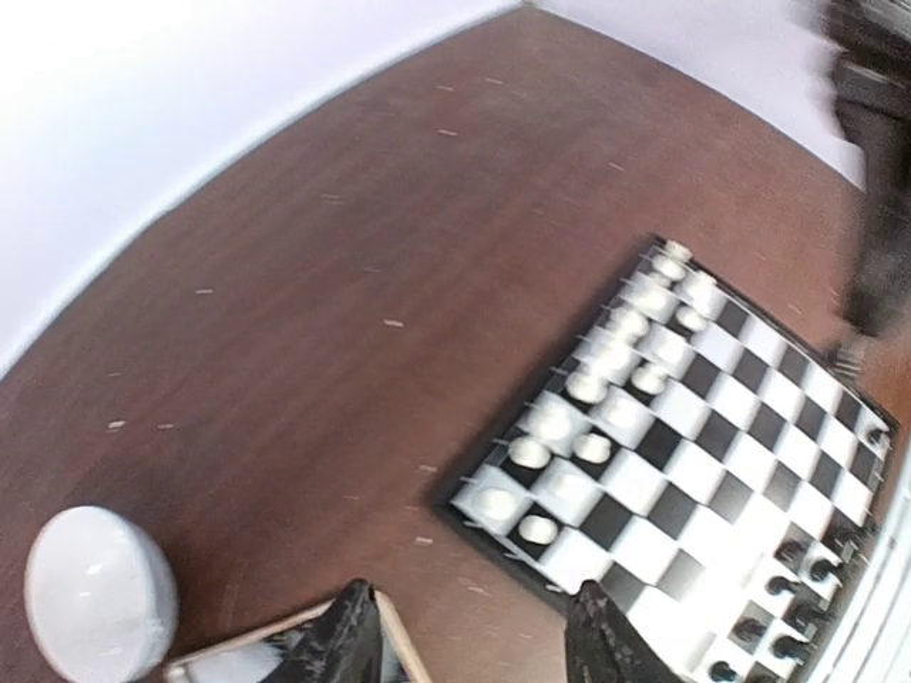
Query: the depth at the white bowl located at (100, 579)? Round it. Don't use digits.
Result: twenty-five centimetres
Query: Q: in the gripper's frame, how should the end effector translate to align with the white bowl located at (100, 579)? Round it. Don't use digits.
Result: twenty-seven centimetres to the left; sixteen centimetres down
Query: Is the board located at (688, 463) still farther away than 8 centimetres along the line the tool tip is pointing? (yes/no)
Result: yes
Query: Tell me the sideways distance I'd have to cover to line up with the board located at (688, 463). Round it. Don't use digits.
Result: fourteen centimetres to the right
